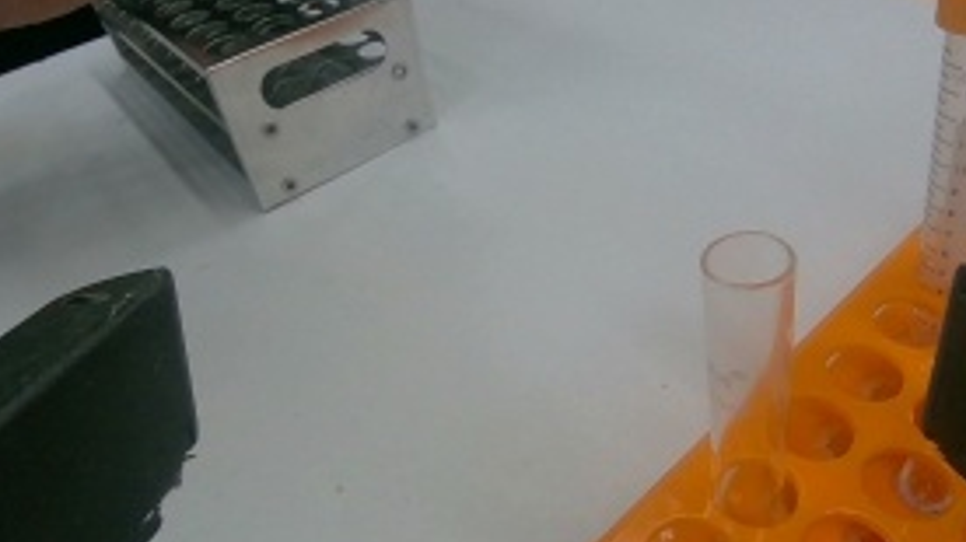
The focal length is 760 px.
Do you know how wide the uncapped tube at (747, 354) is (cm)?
For the uncapped tube at (747, 354), the width is 1.4cm.
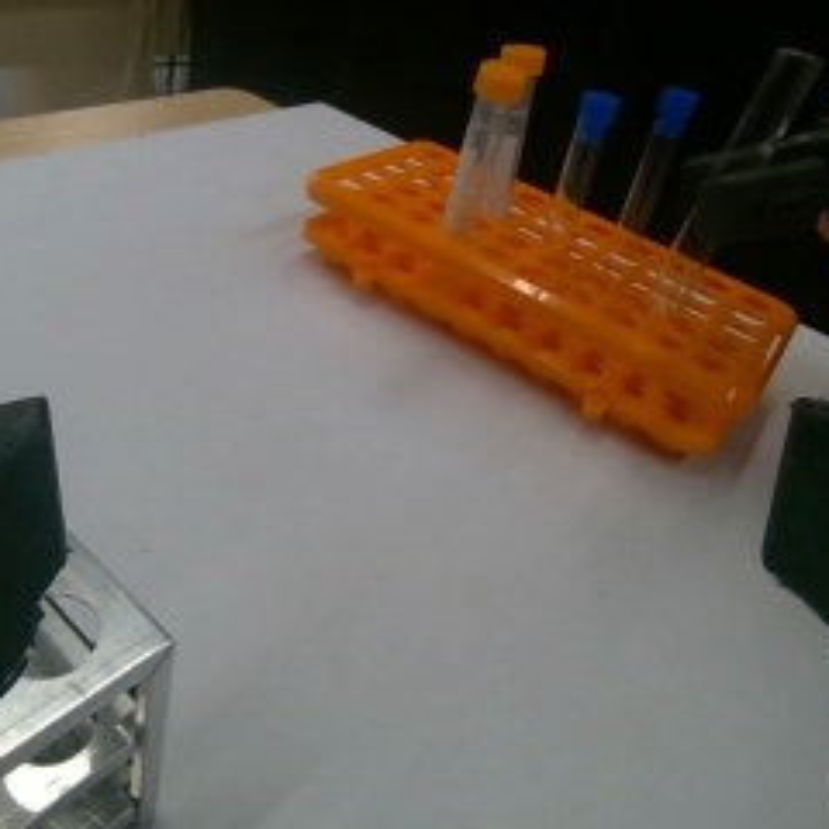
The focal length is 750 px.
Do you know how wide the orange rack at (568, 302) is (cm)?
For the orange rack at (568, 302), the width is 8.4cm.
